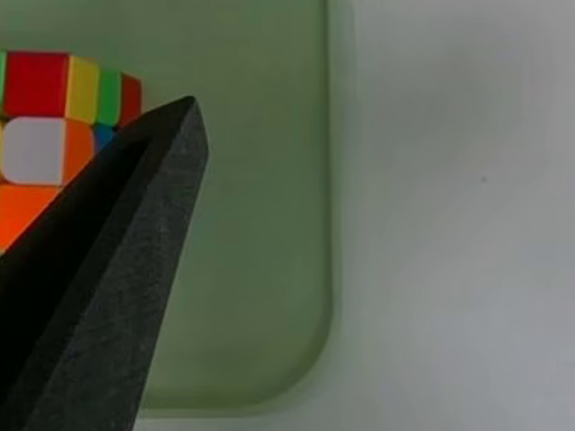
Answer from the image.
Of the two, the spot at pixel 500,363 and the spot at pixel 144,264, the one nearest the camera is the spot at pixel 144,264.
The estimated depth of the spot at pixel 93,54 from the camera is 335 mm.
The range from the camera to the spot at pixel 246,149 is 323 mm.
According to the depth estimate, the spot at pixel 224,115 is 325 mm from the camera.
